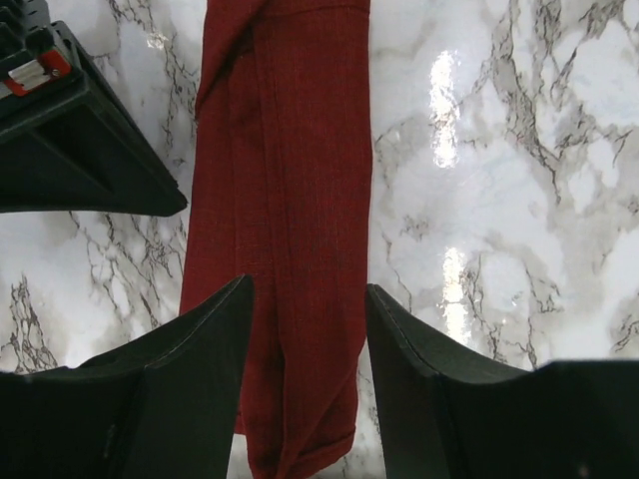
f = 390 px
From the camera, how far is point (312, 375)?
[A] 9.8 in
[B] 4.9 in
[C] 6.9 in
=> C
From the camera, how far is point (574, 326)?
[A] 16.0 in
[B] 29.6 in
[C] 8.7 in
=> C
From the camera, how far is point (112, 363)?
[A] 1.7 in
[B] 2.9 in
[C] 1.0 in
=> B
